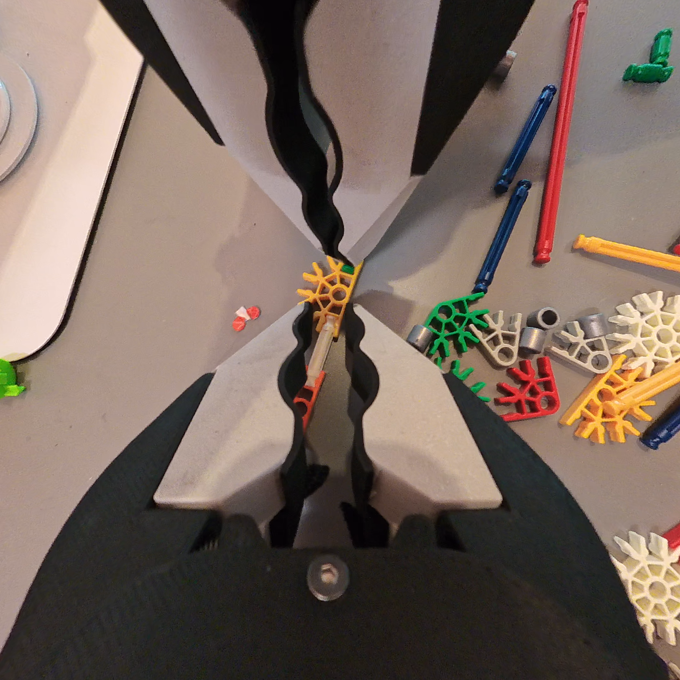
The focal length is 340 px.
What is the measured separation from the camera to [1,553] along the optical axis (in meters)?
0.15

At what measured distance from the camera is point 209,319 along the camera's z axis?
15.8cm

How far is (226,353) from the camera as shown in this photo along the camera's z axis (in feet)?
0.51

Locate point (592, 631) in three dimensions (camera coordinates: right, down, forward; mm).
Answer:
(35, 41, 48)

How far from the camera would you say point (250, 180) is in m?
0.17

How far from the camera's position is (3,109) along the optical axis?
0.16 meters

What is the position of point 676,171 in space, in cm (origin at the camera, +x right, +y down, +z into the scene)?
(15.2, -7.6, 15.7)

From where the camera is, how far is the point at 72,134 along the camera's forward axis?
0.17 meters

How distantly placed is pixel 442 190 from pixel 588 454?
13.2 centimetres

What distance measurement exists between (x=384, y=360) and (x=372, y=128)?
0.193ft

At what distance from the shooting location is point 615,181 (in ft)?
0.52

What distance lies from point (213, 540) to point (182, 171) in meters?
0.17

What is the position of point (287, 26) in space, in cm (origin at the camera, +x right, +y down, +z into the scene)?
(-1.2, -6.9, 7.5)

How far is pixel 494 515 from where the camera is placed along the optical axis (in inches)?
2.42

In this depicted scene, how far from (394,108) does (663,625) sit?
0.656 ft

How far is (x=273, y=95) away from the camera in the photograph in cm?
7.9

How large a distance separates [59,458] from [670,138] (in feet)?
1.04

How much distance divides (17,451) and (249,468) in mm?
160
